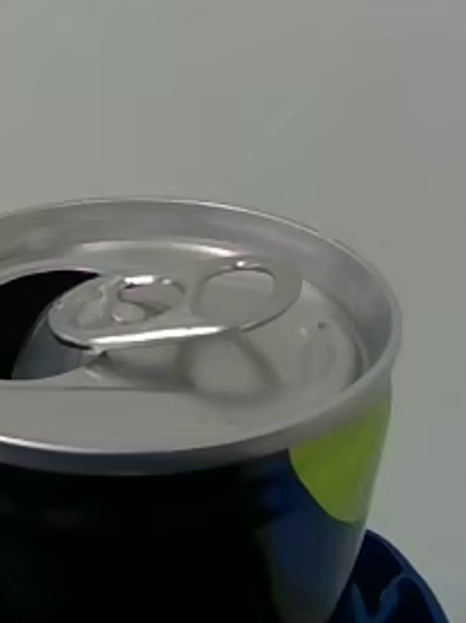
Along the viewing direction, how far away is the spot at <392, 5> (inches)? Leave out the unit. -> 8.4
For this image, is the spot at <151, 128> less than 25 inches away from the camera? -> Yes.
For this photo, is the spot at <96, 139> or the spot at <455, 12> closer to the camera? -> spot at <455, 12>
